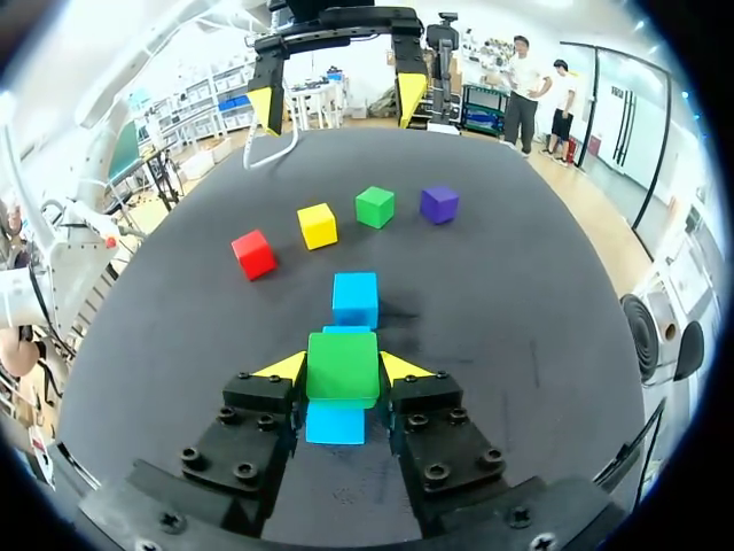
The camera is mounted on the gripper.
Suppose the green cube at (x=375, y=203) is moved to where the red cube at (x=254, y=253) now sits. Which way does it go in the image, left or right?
Left.
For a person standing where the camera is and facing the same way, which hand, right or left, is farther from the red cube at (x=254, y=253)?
Right.
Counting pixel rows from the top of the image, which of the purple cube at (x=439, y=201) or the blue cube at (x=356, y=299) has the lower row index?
The purple cube.
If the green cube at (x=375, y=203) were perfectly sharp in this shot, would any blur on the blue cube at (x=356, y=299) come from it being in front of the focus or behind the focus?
In front of the focus.
